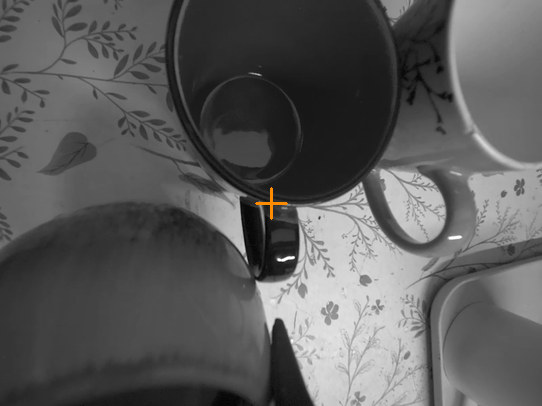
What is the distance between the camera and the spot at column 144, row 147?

14 centimetres

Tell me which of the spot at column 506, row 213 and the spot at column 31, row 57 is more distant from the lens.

the spot at column 506, row 213

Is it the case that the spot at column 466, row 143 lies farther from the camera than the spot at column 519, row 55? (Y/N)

N

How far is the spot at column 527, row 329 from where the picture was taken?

19 centimetres

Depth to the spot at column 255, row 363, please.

6 centimetres

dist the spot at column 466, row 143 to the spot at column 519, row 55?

7 centimetres

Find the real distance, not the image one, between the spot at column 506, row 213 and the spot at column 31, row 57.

40 centimetres

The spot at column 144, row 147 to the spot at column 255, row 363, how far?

13 centimetres

